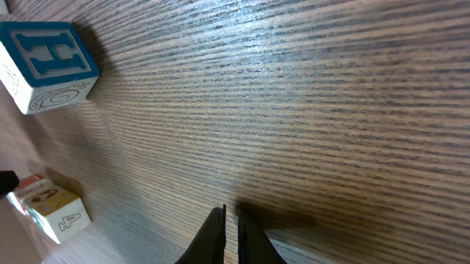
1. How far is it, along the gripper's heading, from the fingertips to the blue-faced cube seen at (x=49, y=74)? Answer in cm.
3.0 cm.
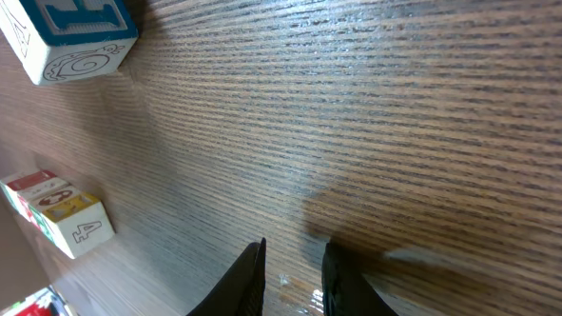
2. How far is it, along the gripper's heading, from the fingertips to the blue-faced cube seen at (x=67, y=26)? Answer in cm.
2.9 cm.
